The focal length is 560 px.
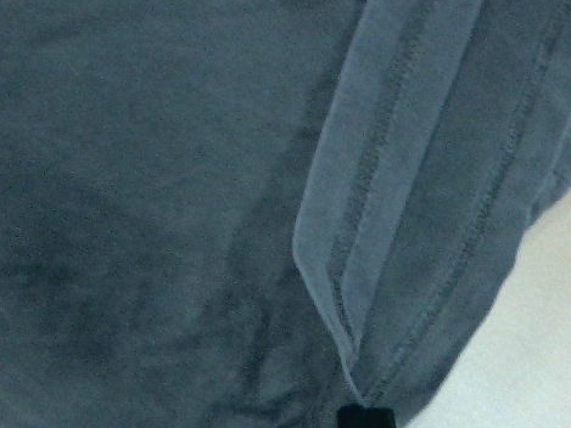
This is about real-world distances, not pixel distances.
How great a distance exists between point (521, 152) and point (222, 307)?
116 mm

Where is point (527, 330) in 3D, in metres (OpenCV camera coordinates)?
(0.093, 0.045, 0.209)

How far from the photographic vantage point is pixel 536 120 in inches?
7.78

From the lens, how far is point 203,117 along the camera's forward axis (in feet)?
0.59

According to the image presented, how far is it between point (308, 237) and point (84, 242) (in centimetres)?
6.6

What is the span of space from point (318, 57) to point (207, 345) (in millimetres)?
101

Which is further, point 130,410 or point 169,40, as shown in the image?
point 169,40

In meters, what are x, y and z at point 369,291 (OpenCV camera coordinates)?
(0.026, 0.024, 0.175)

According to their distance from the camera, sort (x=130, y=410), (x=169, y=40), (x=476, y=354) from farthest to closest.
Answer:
(x=476, y=354)
(x=169, y=40)
(x=130, y=410)

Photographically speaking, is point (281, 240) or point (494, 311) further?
point (494, 311)

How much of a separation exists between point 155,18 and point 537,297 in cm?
17.1

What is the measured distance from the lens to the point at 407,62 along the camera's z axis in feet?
0.62

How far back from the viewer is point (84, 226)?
0.17 meters

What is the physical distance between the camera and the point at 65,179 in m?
0.17

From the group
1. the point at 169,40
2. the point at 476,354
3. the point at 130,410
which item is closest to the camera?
the point at 130,410

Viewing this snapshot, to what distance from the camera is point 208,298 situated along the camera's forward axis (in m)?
0.17

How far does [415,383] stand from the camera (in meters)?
0.17

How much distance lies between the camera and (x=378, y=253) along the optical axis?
0.584ft

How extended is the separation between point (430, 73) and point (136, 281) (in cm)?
11.7

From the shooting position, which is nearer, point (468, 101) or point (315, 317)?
point (315, 317)

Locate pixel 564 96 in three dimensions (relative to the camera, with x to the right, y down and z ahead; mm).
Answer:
(102, -43, 201)

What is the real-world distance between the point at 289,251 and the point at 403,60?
7.5cm

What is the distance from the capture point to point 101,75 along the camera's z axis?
17.8cm
